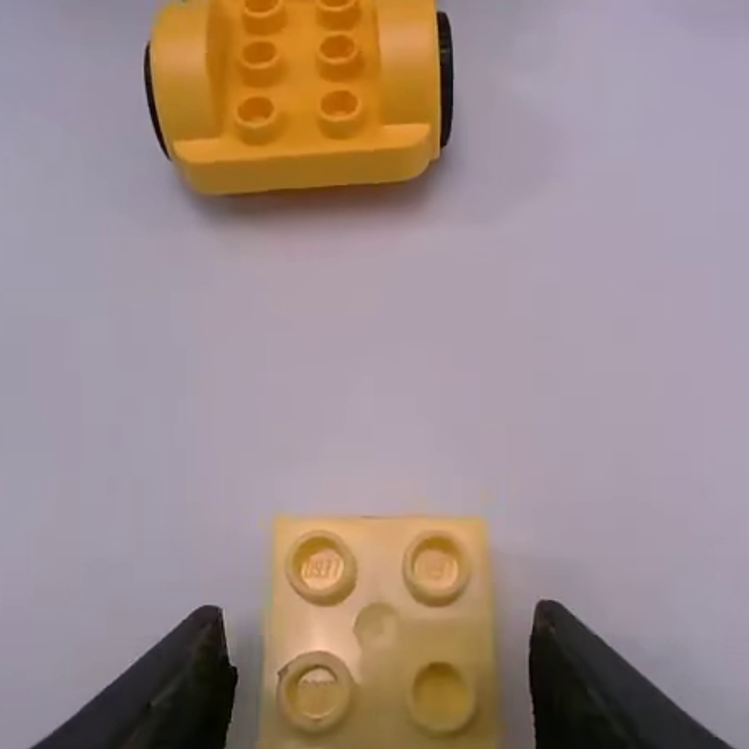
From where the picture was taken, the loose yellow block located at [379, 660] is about 0.08 m away.
